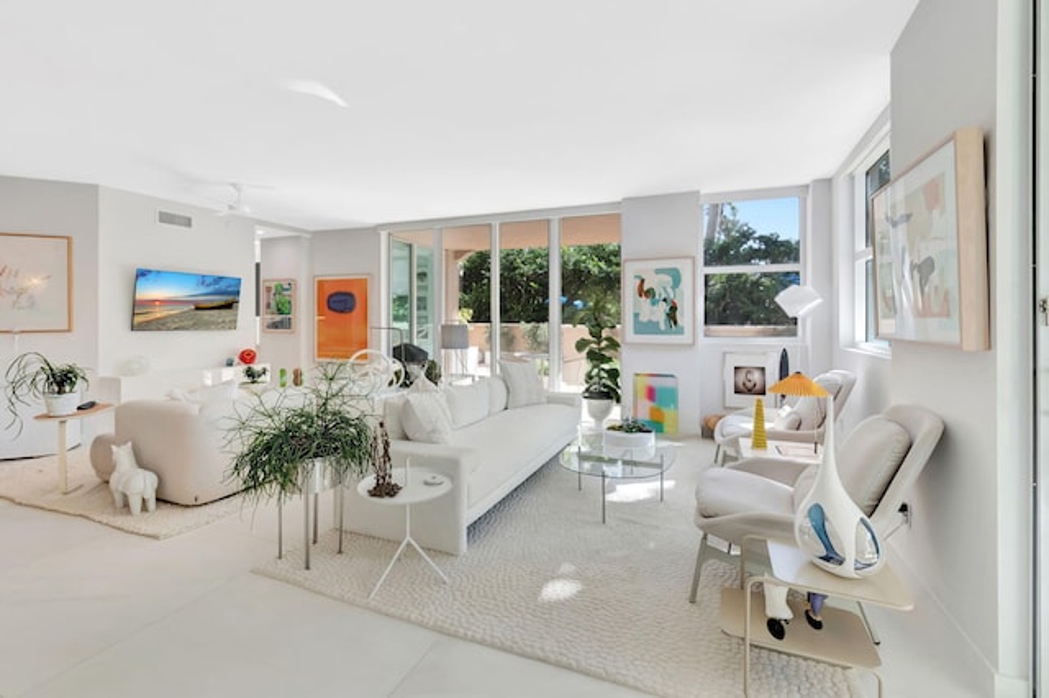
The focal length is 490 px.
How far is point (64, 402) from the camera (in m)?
3.52
